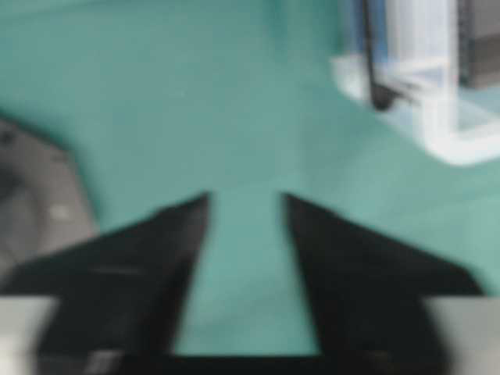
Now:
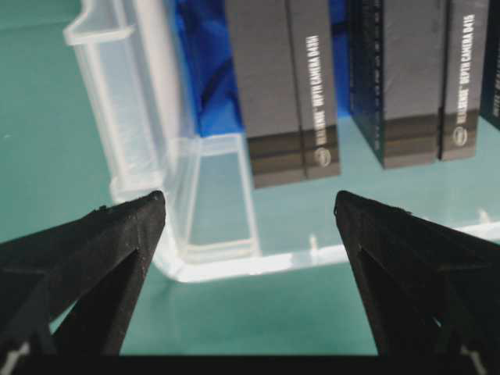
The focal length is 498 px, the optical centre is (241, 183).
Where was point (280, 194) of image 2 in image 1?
[487, 99]
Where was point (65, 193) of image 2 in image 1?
[222, 149]
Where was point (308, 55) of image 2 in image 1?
out of view
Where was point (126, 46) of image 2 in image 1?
out of view
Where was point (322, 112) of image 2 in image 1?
out of view
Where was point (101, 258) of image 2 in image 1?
on the gripper
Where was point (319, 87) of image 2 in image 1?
out of view
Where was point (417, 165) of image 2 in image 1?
out of view
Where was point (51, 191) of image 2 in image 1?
[210, 148]
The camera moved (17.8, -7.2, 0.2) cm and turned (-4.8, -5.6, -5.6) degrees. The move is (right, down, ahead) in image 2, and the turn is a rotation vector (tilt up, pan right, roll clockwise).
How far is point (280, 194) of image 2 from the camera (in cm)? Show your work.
In image 1: (487, 99)
Lens distortion: small
Without the rotation = (487, 99) rotated by (4.8, 5.6, 5.6) degrees = (565, 78)
Shift in x = 565 - 280 = 285 px
Pixels from centre = 565 - 241 = 324 px
Depth = (focal length * move right - pixels from centre * move ahead) / shift = (498 * 17.8 - 324 * 0.2) / 285 = (8864.4 - 64.8) / 285 = 8799.6 / 285 = 30.9 cm
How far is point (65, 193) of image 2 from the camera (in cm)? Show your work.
In image 1: (222, 149)
Lens distortion: small
Without the rotation = (222, 149) rotated by (4.8, 5.6, 5.6) degrees = (276, 107)
Shift in x = 276 - 65 = 211 px
Pixels from centre = 276 - 241 = 35 px
Depth = (focal length * move right - pixels from centre * move ahead) / shift = (498 * 17.8 - 35 * 0.2) / 211 = (8864.4 - 7) / 211 = 8857.4 / 211 = 42.0 cm
